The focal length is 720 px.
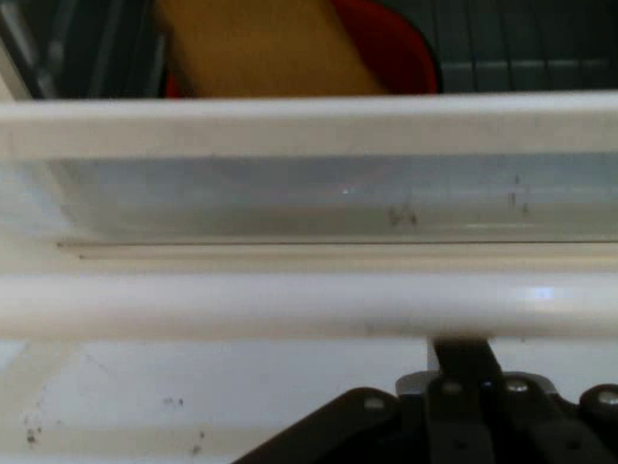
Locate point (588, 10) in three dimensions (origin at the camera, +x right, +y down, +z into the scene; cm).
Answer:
(20.6, -16.3, 52.9)

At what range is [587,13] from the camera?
1.732ft

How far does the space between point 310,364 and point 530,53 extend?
0.914 ft

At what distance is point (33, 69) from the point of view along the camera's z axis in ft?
1.163

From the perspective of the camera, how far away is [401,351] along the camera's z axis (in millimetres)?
430

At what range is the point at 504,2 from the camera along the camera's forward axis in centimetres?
53.5

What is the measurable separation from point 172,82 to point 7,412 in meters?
0.214

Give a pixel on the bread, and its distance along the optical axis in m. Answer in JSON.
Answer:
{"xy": [254, 33], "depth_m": 0.406}

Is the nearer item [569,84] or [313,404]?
[313,404]

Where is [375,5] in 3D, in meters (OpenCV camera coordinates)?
(0.039, -0.132, 0.421)

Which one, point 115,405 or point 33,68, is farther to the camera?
point 115,405

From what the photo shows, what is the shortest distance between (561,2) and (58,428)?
44.9cm

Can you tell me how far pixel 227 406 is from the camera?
1.372ft

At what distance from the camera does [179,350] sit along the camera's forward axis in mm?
440

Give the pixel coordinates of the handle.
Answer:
(242, 305)

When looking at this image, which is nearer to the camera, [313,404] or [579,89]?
[313,404]

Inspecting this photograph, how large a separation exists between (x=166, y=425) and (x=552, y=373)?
0.736 feet

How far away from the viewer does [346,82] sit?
41.4 cm

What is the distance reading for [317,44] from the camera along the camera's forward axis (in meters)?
0.413
